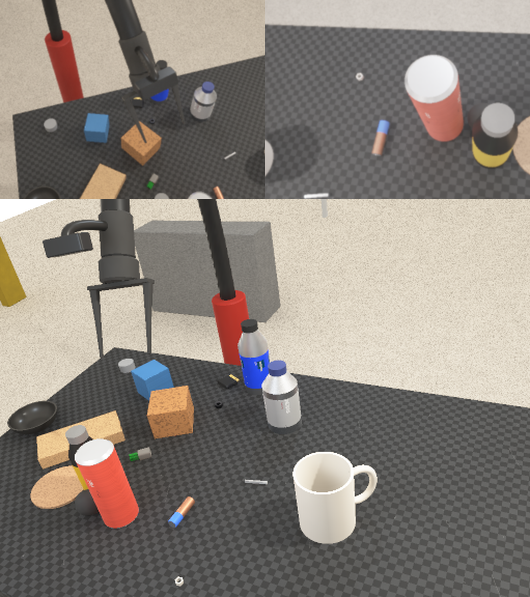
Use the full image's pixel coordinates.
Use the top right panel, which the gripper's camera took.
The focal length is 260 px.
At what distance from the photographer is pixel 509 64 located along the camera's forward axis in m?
0.385

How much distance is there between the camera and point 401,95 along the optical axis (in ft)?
1.356

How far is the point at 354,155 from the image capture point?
1.280ft

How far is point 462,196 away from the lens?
0.320 m

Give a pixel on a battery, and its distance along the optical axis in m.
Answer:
(380, 138), 0.376 m

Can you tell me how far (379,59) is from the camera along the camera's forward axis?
1.491 feet

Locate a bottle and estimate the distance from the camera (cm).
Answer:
(494, 135), 23.2 cm

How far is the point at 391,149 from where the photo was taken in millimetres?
378

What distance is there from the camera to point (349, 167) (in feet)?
1.259

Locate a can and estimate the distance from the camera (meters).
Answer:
[436,96], 0.246 meters
